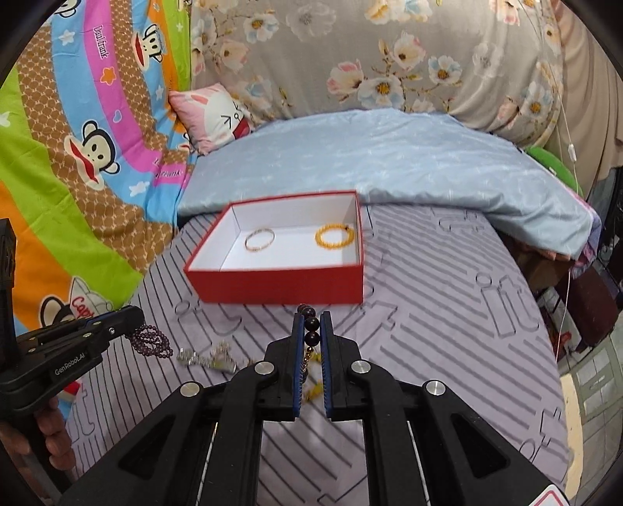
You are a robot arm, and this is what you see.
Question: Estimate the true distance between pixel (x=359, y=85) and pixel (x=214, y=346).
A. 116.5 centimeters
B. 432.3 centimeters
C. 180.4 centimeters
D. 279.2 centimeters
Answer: A.

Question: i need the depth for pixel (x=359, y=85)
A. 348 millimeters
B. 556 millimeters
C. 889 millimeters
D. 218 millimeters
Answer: C.

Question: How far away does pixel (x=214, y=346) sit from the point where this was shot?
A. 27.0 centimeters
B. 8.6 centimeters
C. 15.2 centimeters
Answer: A.

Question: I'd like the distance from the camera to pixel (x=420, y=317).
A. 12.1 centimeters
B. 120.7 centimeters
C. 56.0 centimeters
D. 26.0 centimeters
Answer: D.

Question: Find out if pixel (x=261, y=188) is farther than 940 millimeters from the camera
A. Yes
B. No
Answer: B.

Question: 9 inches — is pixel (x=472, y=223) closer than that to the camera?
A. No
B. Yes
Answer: A.

